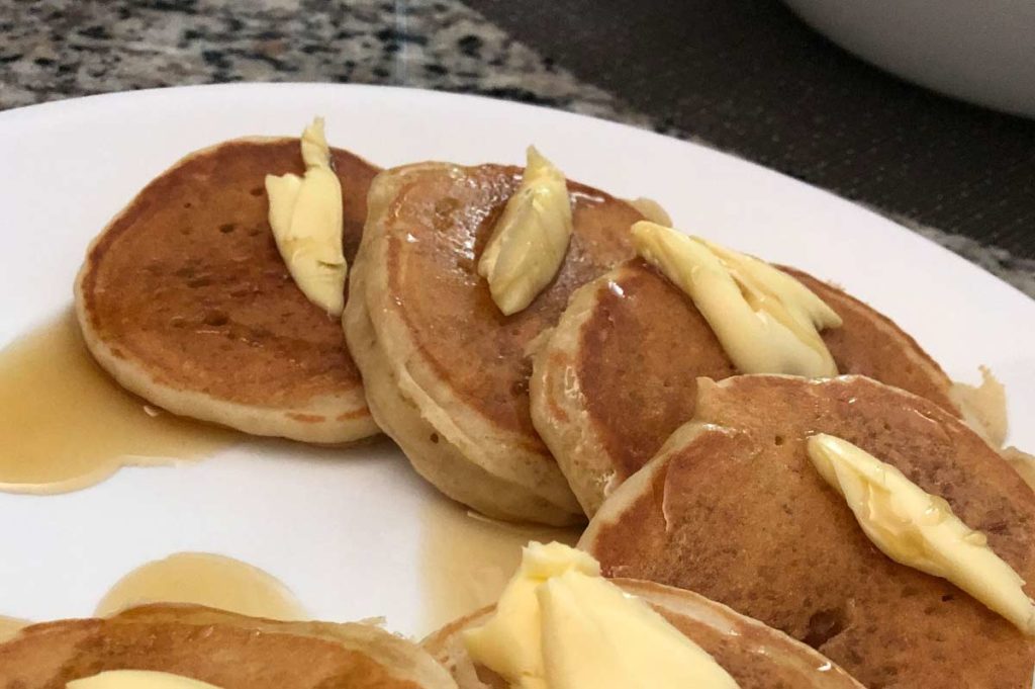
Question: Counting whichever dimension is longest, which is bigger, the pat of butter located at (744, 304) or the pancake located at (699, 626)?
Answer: The pancake.

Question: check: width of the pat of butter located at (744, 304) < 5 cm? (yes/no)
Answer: Yes.

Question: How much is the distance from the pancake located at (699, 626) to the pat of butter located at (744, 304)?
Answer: About 8.8 cm.

